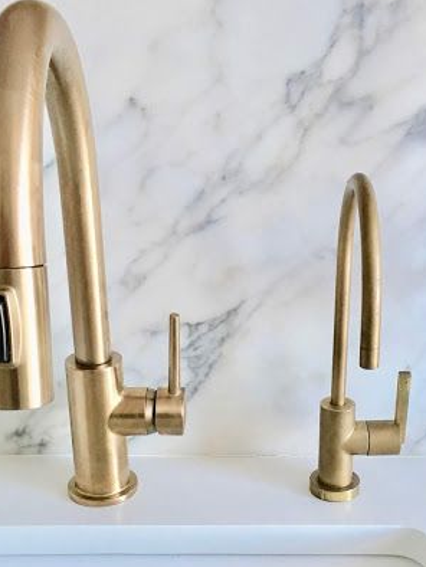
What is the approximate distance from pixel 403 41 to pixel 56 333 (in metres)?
0.36

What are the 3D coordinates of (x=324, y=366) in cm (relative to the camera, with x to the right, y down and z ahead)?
(10, 7, 67)

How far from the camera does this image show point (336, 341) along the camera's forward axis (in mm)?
581

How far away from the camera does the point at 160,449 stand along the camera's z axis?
70 centimetres

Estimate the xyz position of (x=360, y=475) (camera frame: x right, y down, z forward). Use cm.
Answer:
(13, 16, 66)

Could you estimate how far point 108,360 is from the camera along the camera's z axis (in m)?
0.58

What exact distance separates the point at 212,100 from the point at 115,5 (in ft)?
0.32

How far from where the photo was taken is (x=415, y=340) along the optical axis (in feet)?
2.16

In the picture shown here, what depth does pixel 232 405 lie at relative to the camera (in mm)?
684

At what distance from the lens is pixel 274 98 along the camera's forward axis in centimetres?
61

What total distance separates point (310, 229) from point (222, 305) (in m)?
0.10

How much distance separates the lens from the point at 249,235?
0.64 meters

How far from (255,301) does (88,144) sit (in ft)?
0.68

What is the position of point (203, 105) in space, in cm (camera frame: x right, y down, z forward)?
(-1, -14, 62)

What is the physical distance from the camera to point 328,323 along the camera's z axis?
2.15ft

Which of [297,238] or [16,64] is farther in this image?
[297,238]

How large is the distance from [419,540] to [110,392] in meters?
0.26

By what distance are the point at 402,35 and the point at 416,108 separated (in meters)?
0.05

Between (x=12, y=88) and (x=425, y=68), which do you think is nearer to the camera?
(x=12, y=88)

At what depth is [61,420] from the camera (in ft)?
2.27

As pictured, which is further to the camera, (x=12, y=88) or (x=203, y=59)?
(x=203, y=59)
